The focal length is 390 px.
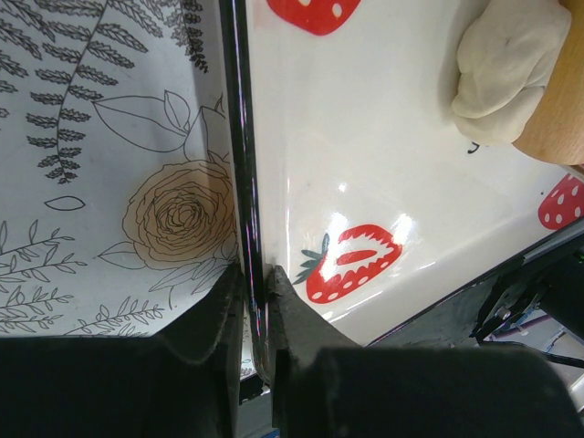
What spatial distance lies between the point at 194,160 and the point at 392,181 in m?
0.09

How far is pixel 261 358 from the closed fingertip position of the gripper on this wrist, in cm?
4.4

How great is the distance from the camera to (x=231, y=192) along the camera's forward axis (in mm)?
126

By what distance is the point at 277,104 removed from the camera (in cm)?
11.5

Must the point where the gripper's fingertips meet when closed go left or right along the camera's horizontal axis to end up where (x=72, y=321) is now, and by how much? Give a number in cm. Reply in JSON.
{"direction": "left", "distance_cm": 5.5}

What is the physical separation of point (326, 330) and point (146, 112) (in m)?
0.07

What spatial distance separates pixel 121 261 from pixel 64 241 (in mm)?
19

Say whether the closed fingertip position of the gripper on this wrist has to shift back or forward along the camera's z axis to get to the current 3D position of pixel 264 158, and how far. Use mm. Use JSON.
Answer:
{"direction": "back", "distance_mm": 25}

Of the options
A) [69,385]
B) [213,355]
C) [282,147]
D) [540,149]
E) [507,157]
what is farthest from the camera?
[507,157]

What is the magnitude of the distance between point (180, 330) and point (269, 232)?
0.07 metres

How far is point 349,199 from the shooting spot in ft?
0.52

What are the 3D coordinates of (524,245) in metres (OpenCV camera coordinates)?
(0.173, 0.020, 0.306)

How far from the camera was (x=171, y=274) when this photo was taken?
132 mm

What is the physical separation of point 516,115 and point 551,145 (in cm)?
2.6

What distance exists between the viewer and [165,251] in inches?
4.92

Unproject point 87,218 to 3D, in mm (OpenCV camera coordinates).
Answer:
(-56, 0, 103)

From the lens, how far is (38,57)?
0.252ft

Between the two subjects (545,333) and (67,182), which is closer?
(67,182)

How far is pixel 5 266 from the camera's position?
0.10m

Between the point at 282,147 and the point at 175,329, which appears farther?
the point at 282,147

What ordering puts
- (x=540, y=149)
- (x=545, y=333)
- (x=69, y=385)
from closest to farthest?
1. (x=69, y=385)
2. (x=540, y=149)
3. (x=545, y=333)

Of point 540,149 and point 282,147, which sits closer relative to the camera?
point 282,147

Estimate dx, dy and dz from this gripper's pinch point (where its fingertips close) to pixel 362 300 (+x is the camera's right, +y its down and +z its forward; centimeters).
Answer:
(5.3, 2.4, 6.8)

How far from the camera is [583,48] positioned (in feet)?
0.44

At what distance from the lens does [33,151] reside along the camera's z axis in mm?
86

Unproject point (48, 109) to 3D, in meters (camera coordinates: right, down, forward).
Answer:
(-0.055, -0.024, 0.083)

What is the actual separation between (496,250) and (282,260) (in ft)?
0.63
